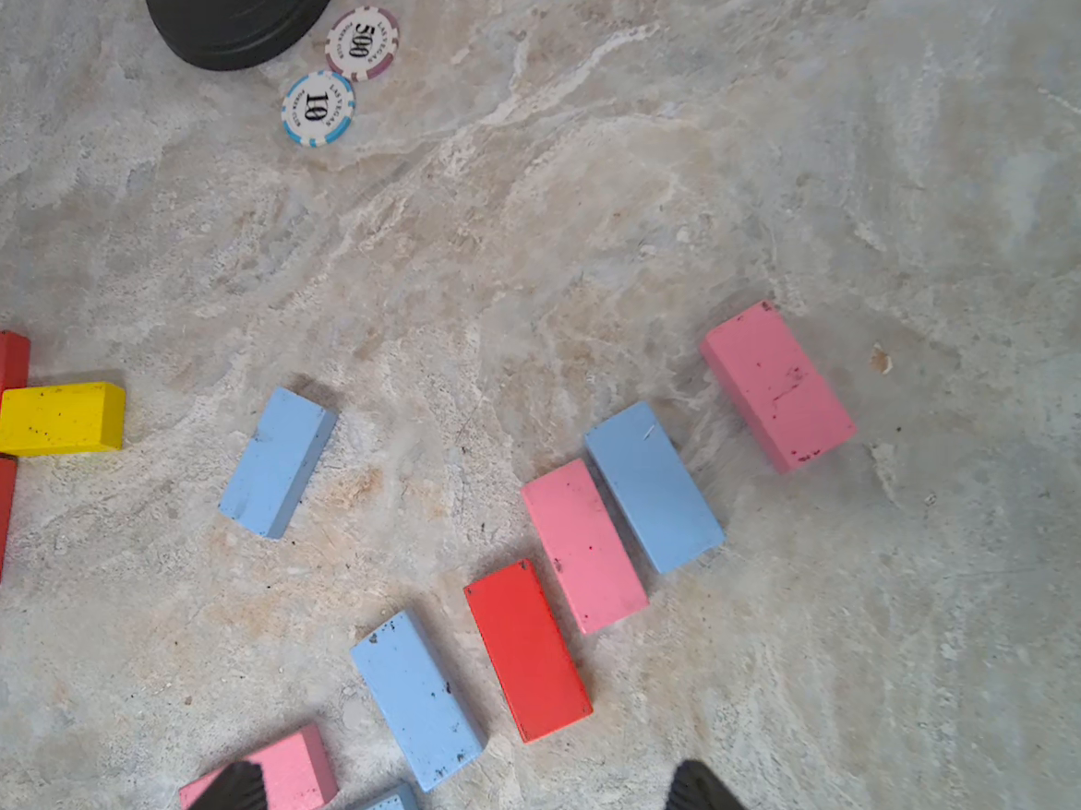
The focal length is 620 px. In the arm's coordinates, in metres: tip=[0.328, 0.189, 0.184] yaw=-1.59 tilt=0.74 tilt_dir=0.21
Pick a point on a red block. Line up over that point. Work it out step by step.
Red block: at (537, 674)
Going straight down, the gripper lands at: (544, 675)
Gap right in the image ≈ -0.003 m
Gap up in the image ≈ 0.000 m
Image right, in the arm's axes = (cos(yaw), sin(yaw)) = (cos(-1.59), sin(-1.59)) = (-0.019, -1.000)
Image up, in the arm's axes = (-sin(yaw), cos(yaw)) = (1.000, -0.019)
Move = gap right × image right + gap up × image up = -0.003 × (-0.019, -1.000) + 0.000 × (1.000, -0.019) = (0.000, 0.003) m
New position = tip + move = (0.328, 0.189) + (0.000, 0.003) = (0.328, 0.192) m
Distance to move = √(0.000² + 0.003²) = 0.003 m
Lined up before moving (within 0.02 m)? 0.003 < 0.02, so yes
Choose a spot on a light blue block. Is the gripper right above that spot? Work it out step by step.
Light blue block: at (279, 459)
Going straight down, the gripper lands at: (544, 675)
Gap right in the image ≈ -0.117 m
Gap up in the image ≈ 0.084 m
Image right, in the arm's axes = (cos(yaw), sin(yaw)) = (cos(-1.59), sin(-1.59)) = (-0.019, -1.000)
Image up, in the arm's axes = (-sin(yaw), cos(yaw)) = (1.000, -0.019)
Move = gap right × image right + gap up × image up = -0.117 × (-0.019, -1.000) + 0.084 × (1.000, -0.019) = (0.086, 0.115) m
New position = tip + move = (0.328, 0.189) + (0.086, 0.115) = (0.414, 0.304) m
Distance to move = √(0.086² + 0.115²) = 0.144 m
Lined up (within 0.02 m)? 0.144 ≥ 0.02, so no
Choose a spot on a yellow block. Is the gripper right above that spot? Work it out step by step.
Yellow block: at (51, 417)
Going straight down, the gripper lands at: (544, 675)
Gap right in the image ≈ -0.241 m
Gap up in the image ≈ 0.108 m
Image right, in the arm's axes = (cos(yaw), sin(yaw)) = (cos(-1.59), sin(-1.59)) = (-0.019, -1.000)
Image up, in the arm's axes = (-sin(yaw), cos(yaw)) = (1.000, -0.019)
Move = gap right × image right + gap up × image up = -0.241 × (-0.019, -1.000) + 0.108 × (1.000, -0.019) = (0.113, 0.239) m
New position = tip + move = (0.328, 0.189) + (0.113, 0.239) = (0.441, 0.428) m
Distance to move = √(0.113² + 0.239²) = 0.264 m
Lined up (within 0.02 m)? 0.264 ≥ 0.02, so no
